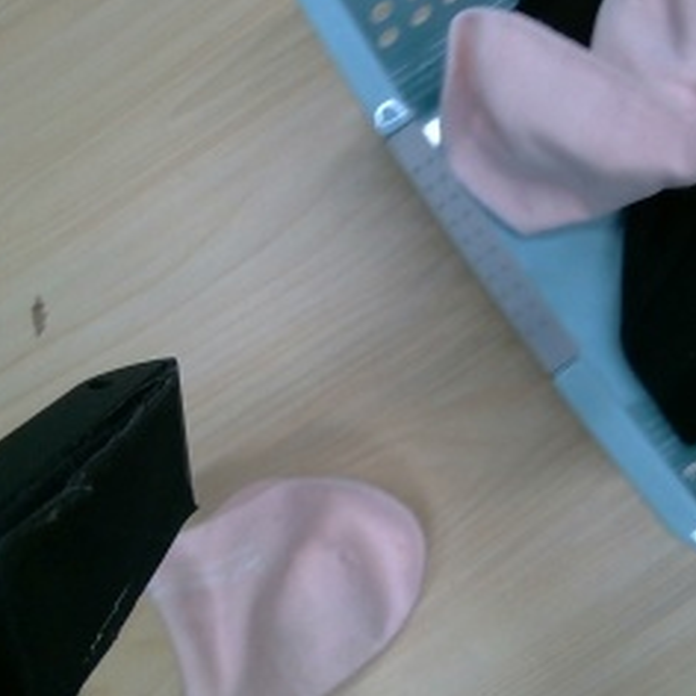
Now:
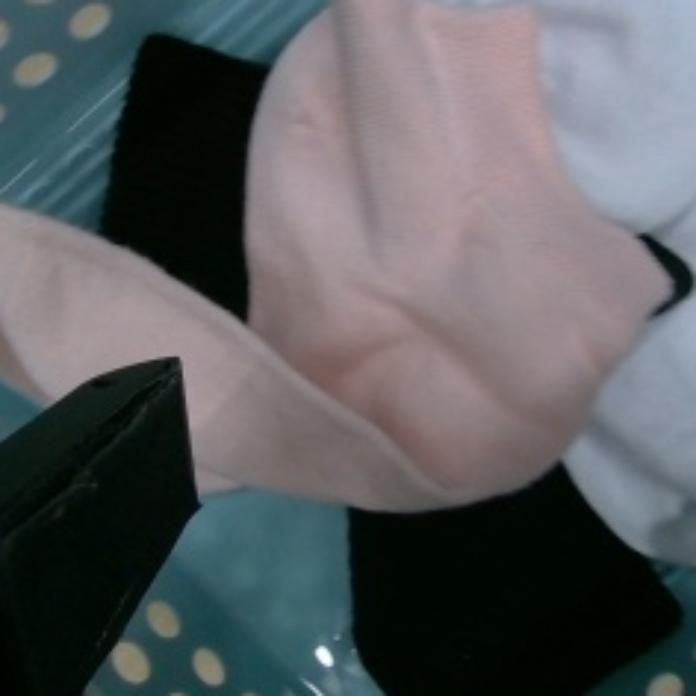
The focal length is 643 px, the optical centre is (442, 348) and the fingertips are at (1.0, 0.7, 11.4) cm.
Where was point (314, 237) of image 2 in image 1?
[641, 54]
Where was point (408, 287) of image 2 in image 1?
out of view
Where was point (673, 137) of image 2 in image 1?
out of view
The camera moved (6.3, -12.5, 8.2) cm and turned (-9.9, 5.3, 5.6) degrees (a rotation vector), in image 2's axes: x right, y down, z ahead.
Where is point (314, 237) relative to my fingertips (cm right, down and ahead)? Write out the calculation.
Match in image 1: (641, 54)
Lens distortion: small
Without the rotation = (641, 54) rotated by (9.9, -5.3, -5.6) degrees = (557, -102)
Parallax in y = -102 − 237 = -339 px
Pixels from centre = -102 − 348 = -450 px
Depth = (focal length × move down − pixels from centre × move ahead) ÷ parallax = (643 × (-12.5) − (-450) × 8.2) ÷ (-339) = (-8037.5 − (-3690)) ÷ (-339) = -4347.5 ÷ (-339) = 12.8 cm
Right of the camera = (x − centre x) × depth ÷ focal length = (314 − 442) × 12.8 ÷ 643 = -2.5 cm
Down from the camera = (y − centre y) × depth ÷ focal length = (237 − 348) × 12.8 ÷ 643 = -2.2 cm
From the fingertips = (right, down, depth) − fingertips = (-2.5, -2.2, 12.8) − (1.0, 0.7, 11.4) = (-3.5, -2.9, 1.4) cm
If I closed now, would that point be between the fingertips? no
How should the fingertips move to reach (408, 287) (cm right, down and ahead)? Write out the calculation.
Match in image 1: out of view, so can't triangulate
Estimated depth ≈ 12.1 cm
Right of the camera = (x − centre x) × depth ÷ focal length = (408 − 442) × 12.1 ÷ 643 = -0.6 cm
Down from the camera = (y − centre y) × depth ÷ focal length = (287 − 348) × 12.1 ÷ 643 = -1.1 cm
From the fingertips = (right, down, depth) − fingertips = (-0.6, -1.1, 12.1) − (1.0, 0.7, 11.4) = (-1.6, -1.8, 0.7) cm
If I closed now, would that point be between the fingertips? maybe
